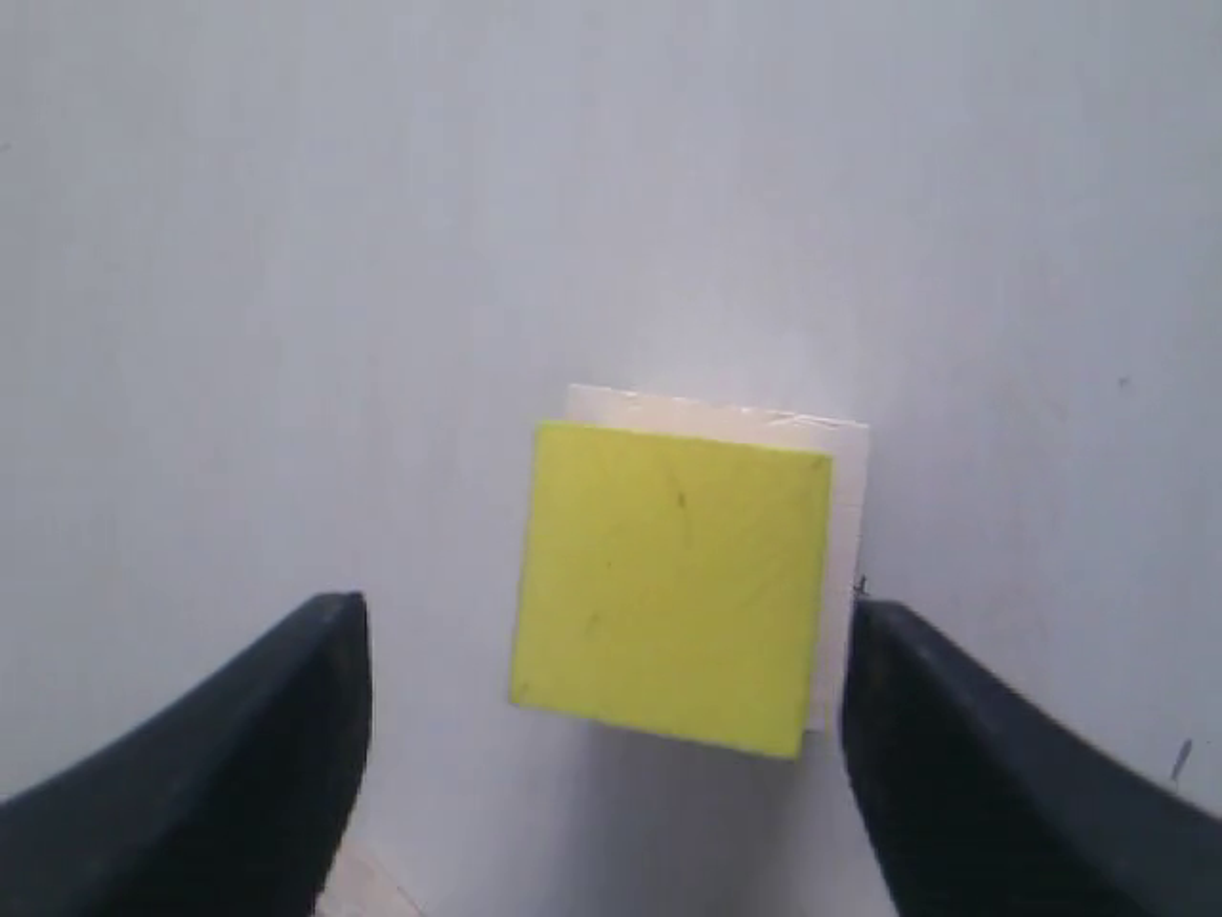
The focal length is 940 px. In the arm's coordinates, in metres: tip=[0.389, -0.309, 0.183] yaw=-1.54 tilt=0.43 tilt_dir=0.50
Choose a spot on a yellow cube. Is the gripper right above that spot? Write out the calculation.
Yellow cube: pixel (673, 568)
Spot straight below the gripper: (686, 585)
Offset right in the image ≈ -0.003 m
Offset up in the image ≈ 0.003 m
Image right, in the arm's axes = (cos(yaw), sin(yaw)) = (cos(-1.54), sin(-1.54)) = (0.031, -1.000)
Image up, in the arm's axes = (-sin(yaw), cos(yaw)) = (1.000, 0.031)
Move = offset right × image right + offset up × image up = -0.003 × (0.031, -1.000) + 0.003 × (1.000, 0.031) = (0.003, 0.003) m
Goal = tip + move = (0.389, -0.309) + (0.003, 0.003) = (0.392, -0.306) m
Distance to move = √(0.003² + 0.003²) = 0.004 m
Lined up (within 0.02 m)? 0.004 < 0.02, so yes
